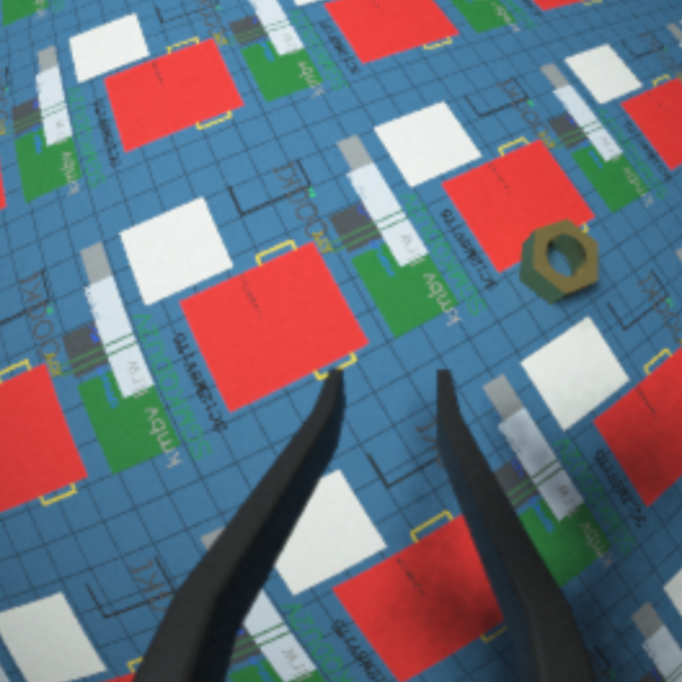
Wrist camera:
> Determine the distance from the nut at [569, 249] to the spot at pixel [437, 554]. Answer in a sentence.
As the crow flies, the nut at [569, 249] to the spot at pixel [437, 554] is 7.0 inches.
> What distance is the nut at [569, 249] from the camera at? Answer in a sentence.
The nut at [569, 249] lies at roughly 11.1 inches from the camera.
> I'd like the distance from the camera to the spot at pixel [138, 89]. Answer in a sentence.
The range from the camera to the spot at pixel [138, 89] is 11.6 inches.
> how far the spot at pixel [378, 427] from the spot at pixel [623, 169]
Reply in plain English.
Straight-line distance, the spot at pixel [378, 427] to the spot at pixel [623, 169]: 8.9 inches.
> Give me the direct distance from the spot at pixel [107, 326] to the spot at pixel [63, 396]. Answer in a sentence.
The spot at pixel [107, 326] and the spot at pixel [63, 396] sit about 1.7 inches from each other.
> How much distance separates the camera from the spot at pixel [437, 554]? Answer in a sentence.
In camera coordinates, the spot at pixel [437, 554] has a depth of 9.9 inches.
